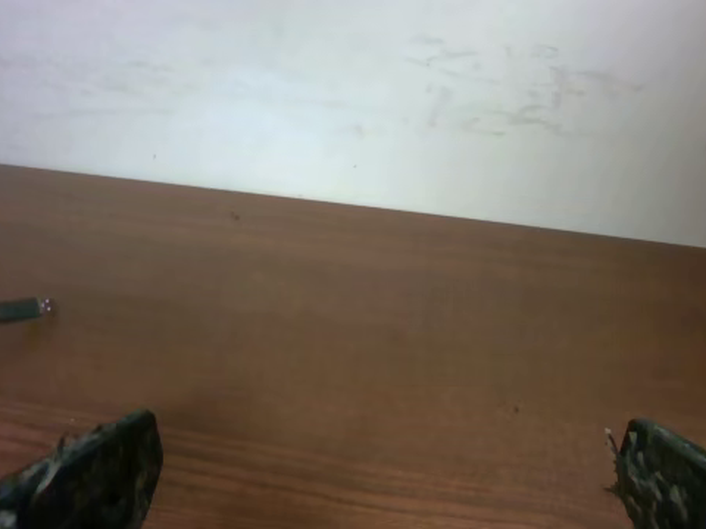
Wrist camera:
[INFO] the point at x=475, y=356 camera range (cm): 37.5
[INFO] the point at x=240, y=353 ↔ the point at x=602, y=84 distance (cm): 47.5
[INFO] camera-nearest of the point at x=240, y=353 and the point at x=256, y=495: point at x=256, y=495
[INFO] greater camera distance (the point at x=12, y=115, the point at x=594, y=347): point at x=12, y=115
